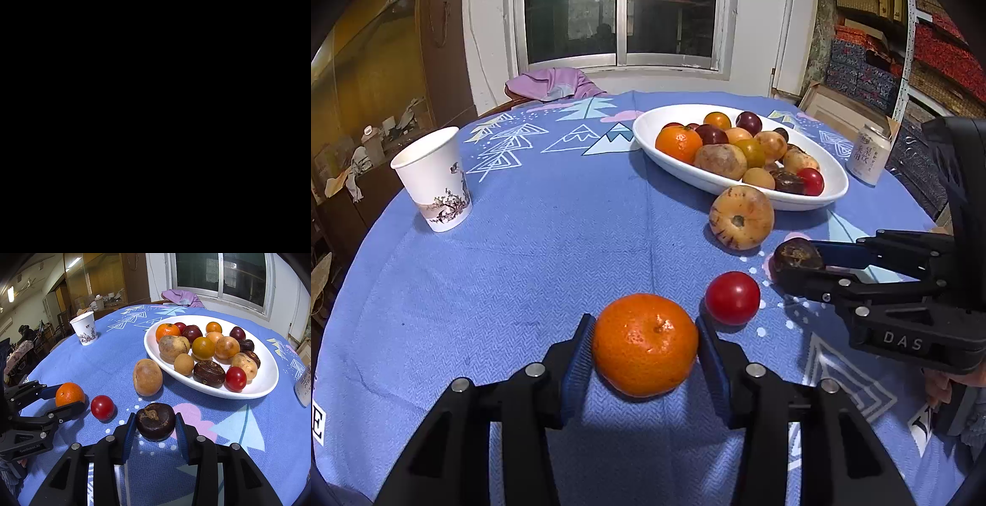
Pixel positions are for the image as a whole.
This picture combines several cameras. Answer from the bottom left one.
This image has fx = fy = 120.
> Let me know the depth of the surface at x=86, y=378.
Approx. 191 millimetres
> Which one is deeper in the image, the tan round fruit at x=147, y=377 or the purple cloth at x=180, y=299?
The purple cloth
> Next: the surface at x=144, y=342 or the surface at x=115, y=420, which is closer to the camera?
The surface at x=115, y=420
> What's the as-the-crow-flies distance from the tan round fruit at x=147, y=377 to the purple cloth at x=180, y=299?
Approx. 1052 millimetres
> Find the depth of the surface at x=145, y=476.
Approx. 93 millimetres
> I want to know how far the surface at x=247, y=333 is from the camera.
Approx. 206 millimetres
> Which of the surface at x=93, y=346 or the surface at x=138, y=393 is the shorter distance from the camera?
The surface at x=138, y=393
